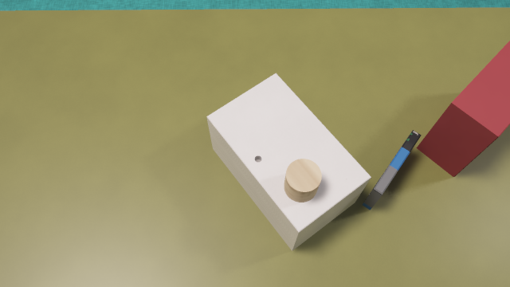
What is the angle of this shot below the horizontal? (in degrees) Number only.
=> 64
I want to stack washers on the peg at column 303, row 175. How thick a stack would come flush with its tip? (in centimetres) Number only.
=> 2
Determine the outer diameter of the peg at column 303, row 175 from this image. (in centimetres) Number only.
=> 2
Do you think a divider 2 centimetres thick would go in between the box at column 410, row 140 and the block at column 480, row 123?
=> no
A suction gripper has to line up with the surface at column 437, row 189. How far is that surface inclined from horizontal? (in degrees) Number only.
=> 0
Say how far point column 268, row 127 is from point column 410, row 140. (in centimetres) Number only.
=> 10
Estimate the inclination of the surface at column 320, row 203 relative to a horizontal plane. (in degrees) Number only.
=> 0
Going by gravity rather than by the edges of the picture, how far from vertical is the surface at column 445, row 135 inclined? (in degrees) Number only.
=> 0
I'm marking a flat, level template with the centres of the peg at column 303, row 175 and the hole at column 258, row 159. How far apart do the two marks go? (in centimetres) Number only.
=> 3
